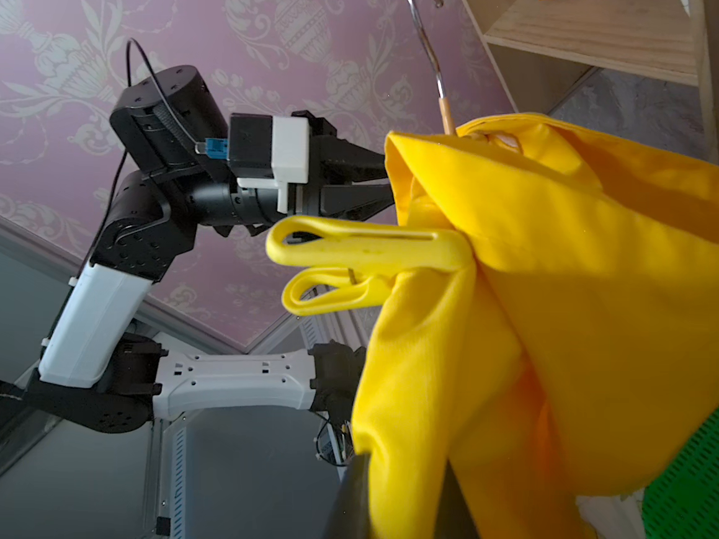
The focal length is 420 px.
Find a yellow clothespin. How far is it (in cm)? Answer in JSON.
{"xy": [356, 260], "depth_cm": 10.2}
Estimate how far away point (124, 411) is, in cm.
47.4
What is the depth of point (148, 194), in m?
0.35
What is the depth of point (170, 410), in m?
0.51
